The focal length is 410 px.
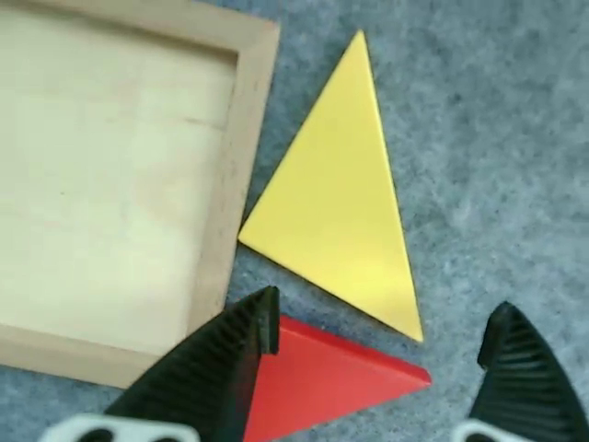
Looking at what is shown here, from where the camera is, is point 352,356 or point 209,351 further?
point 352,356

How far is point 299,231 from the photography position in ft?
0.417

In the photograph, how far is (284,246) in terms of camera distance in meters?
0.128

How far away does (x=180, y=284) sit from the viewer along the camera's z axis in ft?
0.451

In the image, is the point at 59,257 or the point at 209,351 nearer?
the point at 209,351

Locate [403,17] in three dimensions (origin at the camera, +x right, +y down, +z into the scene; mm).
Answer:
(28, -58, 119)

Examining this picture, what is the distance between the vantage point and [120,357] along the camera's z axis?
13.9 centimetres

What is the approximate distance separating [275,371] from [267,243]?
0.145 feet

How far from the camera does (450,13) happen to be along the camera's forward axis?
11.9 centimetres

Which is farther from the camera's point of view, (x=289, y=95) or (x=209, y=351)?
(x=289, y=95)

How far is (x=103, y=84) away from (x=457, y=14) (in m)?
0.104

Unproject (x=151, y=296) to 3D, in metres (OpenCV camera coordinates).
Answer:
(-0.051, 0.025, 0.138)

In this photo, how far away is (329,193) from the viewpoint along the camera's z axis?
124 mm

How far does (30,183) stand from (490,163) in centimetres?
14.3

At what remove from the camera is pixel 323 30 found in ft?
0.394

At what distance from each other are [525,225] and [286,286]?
3.16 inches

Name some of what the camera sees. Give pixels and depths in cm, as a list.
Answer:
- yellow triangle (340, 193): 12.4 cm
- red triangle (322, 378): 13.8 cm

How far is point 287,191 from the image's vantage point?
0.124 metres
